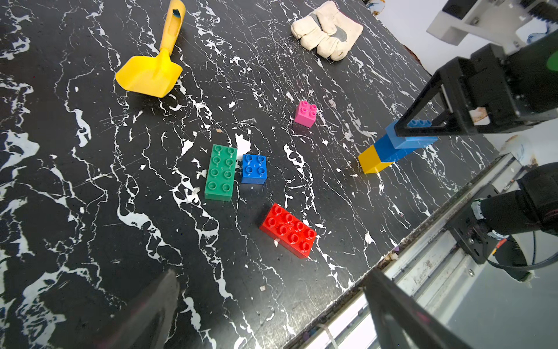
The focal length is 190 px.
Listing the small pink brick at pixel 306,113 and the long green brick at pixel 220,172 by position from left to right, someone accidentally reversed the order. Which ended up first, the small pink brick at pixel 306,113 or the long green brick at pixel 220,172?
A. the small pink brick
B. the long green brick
A. the small pink brick

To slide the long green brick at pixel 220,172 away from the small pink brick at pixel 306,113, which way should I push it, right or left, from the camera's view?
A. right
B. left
B. left

